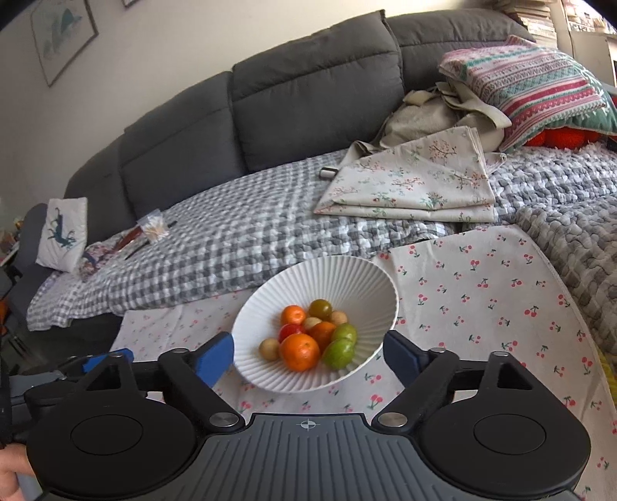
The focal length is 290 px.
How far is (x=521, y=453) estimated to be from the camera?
3.7 centimetres

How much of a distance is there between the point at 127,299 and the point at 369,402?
1.916 feet

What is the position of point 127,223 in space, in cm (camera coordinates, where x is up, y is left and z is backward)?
(19.5, 82.0, -109.9)

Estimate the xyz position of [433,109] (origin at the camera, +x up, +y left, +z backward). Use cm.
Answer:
(37.0, -29.1, -55.8)

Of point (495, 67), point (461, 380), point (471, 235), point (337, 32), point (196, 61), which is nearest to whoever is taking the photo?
point (461, 380)

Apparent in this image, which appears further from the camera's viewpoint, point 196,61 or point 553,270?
point 196,61

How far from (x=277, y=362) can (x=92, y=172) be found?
4.549 feet

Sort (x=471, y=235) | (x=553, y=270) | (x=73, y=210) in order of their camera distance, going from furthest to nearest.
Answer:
(x=73, y=210) > (x=471, y=235) > (x=553, y=270)

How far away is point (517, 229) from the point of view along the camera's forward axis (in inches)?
13.04

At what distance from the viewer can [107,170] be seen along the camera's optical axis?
104.2 cm

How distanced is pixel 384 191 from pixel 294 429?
45.5 cm

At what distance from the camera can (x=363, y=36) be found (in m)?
0.68

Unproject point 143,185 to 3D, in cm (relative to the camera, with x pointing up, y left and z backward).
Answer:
(33.6, 68.7, -101.8)

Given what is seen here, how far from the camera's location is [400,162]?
53.7 cm

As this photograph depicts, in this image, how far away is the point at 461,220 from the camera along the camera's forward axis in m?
0.39

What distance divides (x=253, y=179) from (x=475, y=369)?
862 millimetres

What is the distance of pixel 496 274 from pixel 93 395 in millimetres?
384

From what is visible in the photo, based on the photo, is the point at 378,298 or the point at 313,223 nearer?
the point at 378,298

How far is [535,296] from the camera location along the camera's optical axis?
25.1cm

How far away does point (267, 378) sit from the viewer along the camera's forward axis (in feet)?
0.97

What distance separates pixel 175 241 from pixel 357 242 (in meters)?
0.44

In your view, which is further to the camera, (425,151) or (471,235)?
(425,151)

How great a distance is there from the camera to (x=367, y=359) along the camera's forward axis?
10.38 inches
